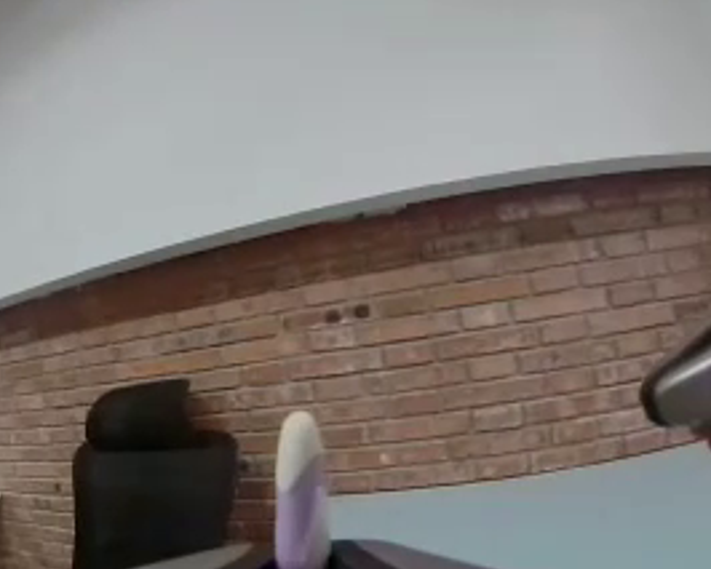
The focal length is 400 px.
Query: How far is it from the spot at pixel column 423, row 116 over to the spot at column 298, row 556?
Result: 34.9 inches
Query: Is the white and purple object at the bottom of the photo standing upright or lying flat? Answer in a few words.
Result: Standing upright
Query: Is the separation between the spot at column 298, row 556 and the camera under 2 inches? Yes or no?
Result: No
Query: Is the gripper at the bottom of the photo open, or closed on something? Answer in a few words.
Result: Closed on something
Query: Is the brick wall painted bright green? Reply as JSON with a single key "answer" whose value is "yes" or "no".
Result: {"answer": "no"}
